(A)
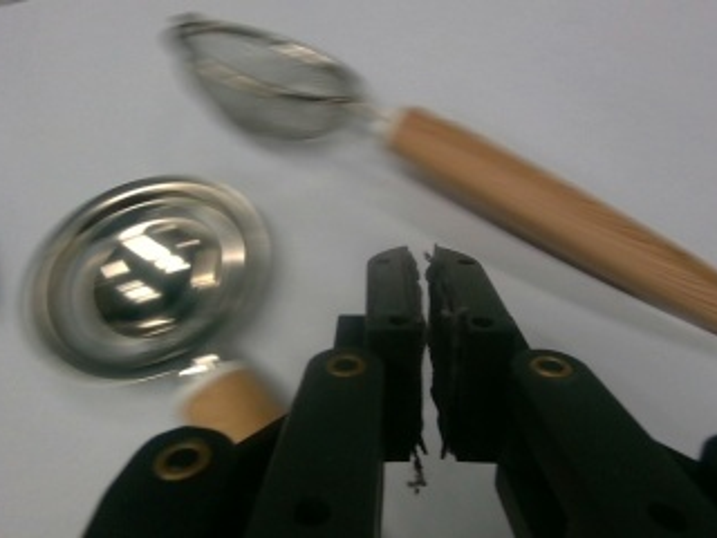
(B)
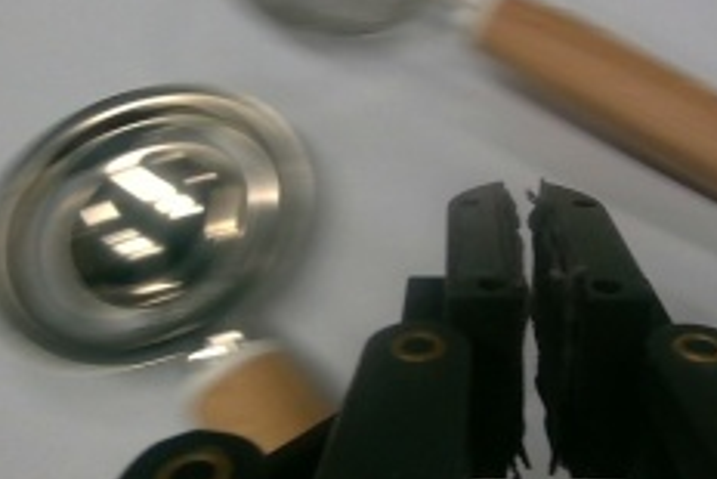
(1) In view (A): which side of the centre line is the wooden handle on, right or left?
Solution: Right.
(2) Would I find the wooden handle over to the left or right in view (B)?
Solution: Right.
